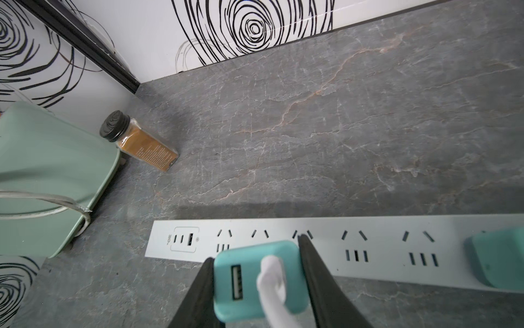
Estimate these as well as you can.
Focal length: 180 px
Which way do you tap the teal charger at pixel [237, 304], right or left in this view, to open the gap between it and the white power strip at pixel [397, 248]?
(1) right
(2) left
2
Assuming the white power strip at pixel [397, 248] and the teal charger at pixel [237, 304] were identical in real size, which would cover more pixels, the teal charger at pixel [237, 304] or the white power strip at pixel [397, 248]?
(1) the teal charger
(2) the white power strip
1
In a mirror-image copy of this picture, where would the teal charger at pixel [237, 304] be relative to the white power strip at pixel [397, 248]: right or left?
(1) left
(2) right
2
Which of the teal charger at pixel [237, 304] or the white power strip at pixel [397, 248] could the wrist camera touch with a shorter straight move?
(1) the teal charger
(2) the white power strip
1
